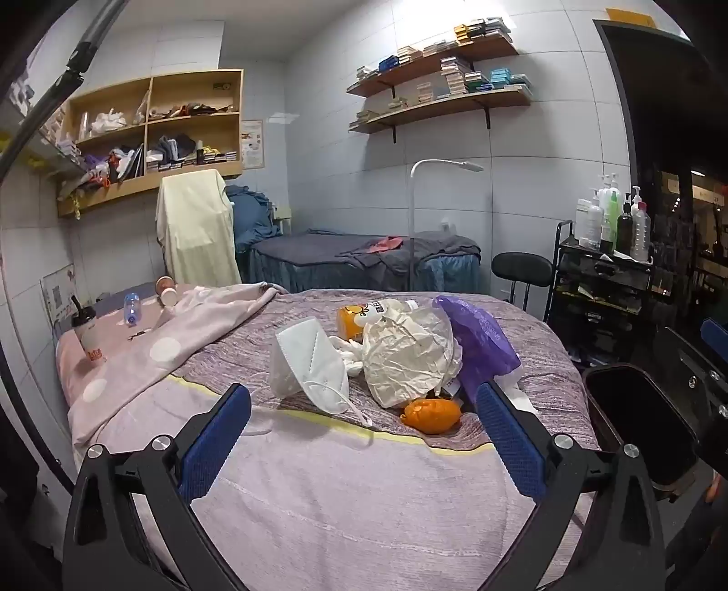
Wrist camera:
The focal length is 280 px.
Q: Is it the spot at x=165, y=165 or the spot at x=446, y=525 that's farther from the camera?
A: spot at x=165, y=165
Q: How far is it from the spot at x=585, y=193 over to the spot at x=428, y=346, in inches? Just the number.
A: 46.2
Q: Can you tell if the spot at x=341, y=373 is closer to the camera than the spot at x=295, y=213?
A: yes
